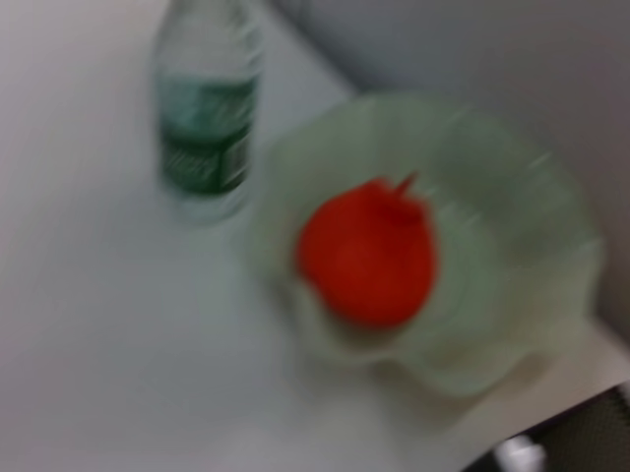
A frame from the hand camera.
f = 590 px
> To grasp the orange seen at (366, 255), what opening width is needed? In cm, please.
That'd be about 8.4 centimeters.
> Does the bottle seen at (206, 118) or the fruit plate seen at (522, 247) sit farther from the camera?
The fruit plate is further.
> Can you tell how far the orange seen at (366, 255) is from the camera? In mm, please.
341 millimeters.
